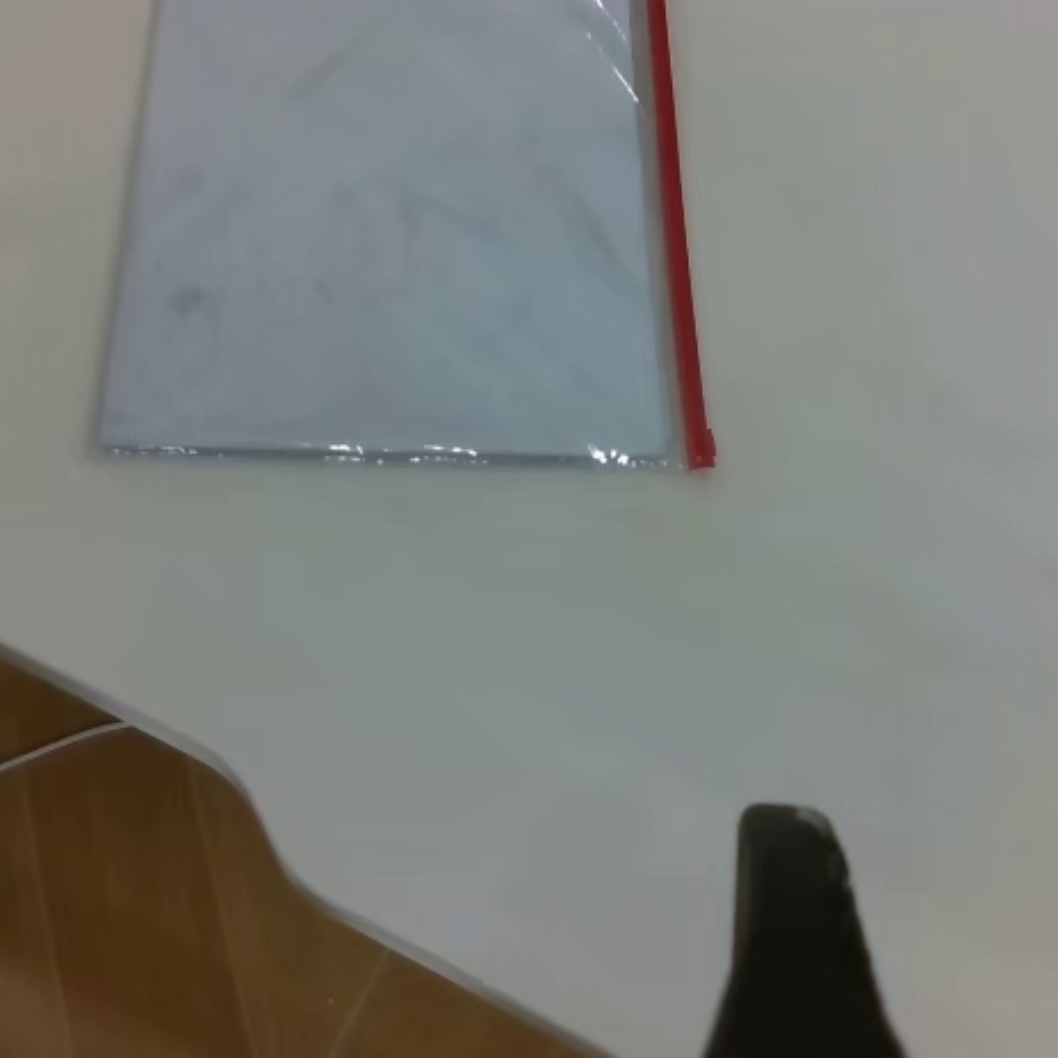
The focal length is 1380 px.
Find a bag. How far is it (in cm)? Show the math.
Position in the image: (397, 217)
Endpoints: (129, 205), (683, 217)
Apparent size = √((683 − 129)² + (217 − 205)²) = 554 px
Physical size ≈ 22.9 cm
Depth = focal length × physical size ÷ apparent size = 1380 × 22.9 ÷ 554 = 57.0 cm
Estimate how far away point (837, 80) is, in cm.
64.2
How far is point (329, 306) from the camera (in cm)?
55.5
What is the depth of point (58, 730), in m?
1.320
